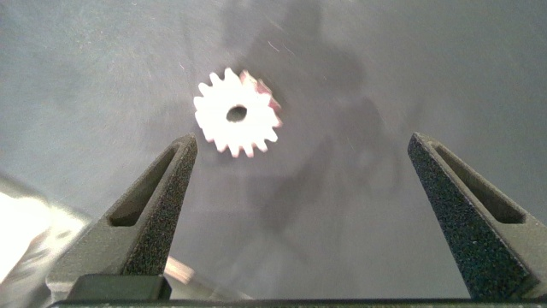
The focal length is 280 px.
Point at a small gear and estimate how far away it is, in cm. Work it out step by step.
Location: (238, 120)
Edges: (202, 130), (271, 95)
Apparent span = sqrt((271 - 202)^2 + (130 - 95)^2) = 77 px
True span ≈ 4.7 cm
Depth = focal length * true span / apparent span = 280 * 4.7 / 77 = 17.1 cm
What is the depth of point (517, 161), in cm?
21.1
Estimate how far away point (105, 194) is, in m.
0.230
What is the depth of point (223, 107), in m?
0.162
